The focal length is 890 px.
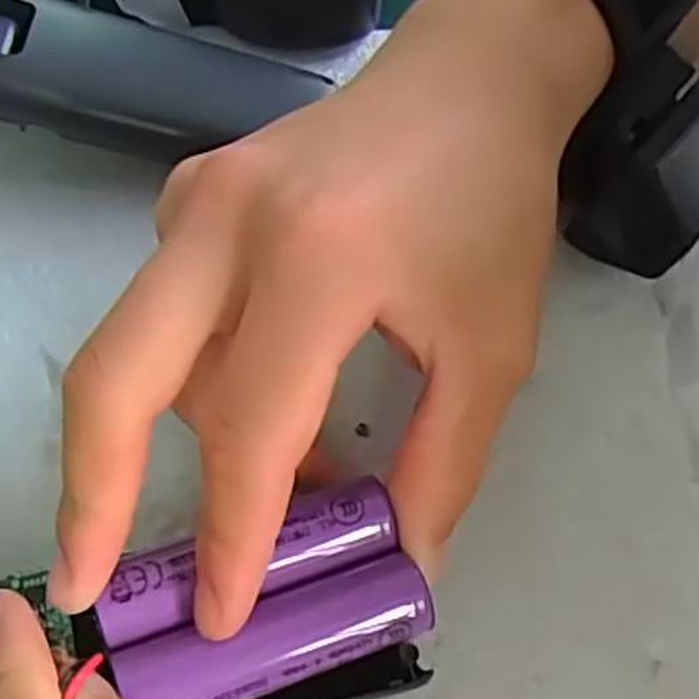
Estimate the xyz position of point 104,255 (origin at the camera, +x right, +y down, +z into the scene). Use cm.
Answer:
(-6.9, -2.6, 24.9)

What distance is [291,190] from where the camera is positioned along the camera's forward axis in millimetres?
157

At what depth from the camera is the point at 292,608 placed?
7.09 inches

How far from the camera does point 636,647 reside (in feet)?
0.682

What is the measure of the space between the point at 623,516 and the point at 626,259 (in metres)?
0.070

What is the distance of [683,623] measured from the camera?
8.31 inches

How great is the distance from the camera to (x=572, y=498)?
0.739 ft

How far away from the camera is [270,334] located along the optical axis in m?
0.154

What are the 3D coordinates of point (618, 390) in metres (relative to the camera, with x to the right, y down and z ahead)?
(0.071, 0.011, 0.241)

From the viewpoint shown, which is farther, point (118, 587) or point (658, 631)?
point (658, 631)

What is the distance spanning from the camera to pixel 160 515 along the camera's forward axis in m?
0.214

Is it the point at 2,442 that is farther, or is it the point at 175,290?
the point at 2,442

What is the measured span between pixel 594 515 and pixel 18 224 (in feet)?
0.577

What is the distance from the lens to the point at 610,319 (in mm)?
252

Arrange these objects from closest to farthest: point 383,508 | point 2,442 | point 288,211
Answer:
point 288,211, point 383,508, point 2,442

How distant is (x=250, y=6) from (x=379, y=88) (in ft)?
0.486

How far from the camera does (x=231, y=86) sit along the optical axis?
260 millimetres

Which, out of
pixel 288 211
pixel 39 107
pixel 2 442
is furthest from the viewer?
pixel 39 107

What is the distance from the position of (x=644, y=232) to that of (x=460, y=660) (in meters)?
0.120

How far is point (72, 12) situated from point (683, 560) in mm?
217

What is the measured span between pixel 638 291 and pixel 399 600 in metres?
0.122

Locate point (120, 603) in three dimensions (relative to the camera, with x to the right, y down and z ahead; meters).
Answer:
(-0.045, 0.050, 0.170)

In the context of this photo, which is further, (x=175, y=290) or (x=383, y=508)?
(x=383, y=508)
